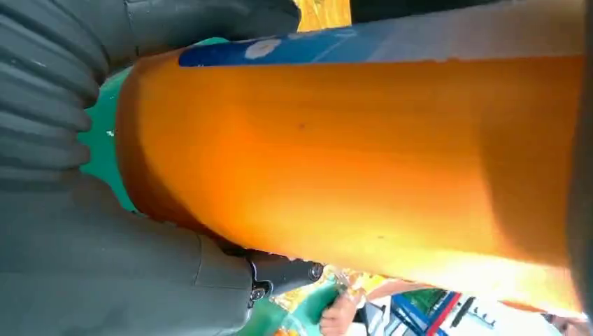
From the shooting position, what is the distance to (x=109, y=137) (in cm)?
20.6
